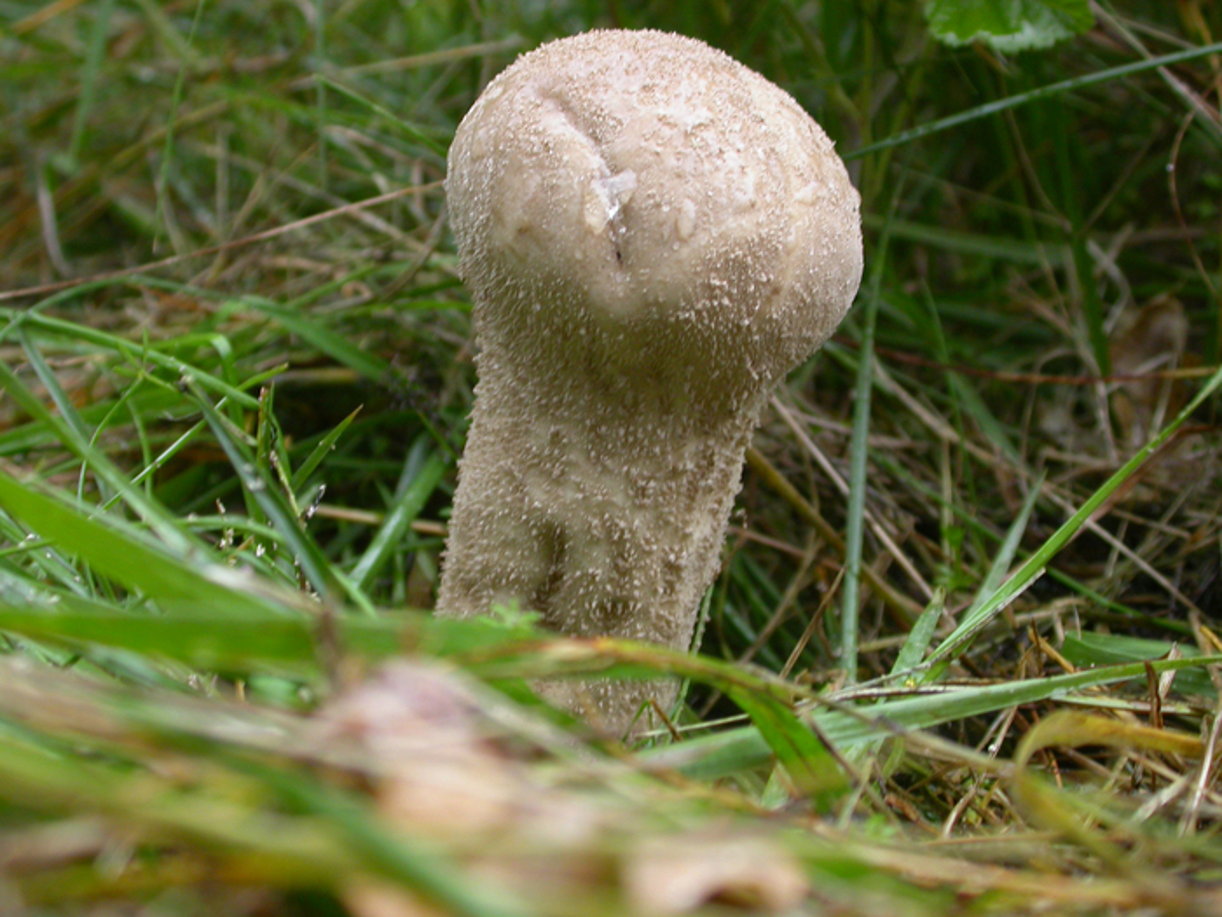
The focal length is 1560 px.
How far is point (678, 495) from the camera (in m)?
0.22
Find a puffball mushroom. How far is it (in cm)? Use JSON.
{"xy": [627, 325], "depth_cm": 19.8}
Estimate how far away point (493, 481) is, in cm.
22.4
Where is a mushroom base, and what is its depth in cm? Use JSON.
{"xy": [592, 523], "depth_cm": 21.9}
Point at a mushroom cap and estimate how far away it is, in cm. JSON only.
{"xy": [653, 210], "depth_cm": 19.3}
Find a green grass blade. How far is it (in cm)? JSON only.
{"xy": [271, 503], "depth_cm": 19.8}
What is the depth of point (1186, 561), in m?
0.28
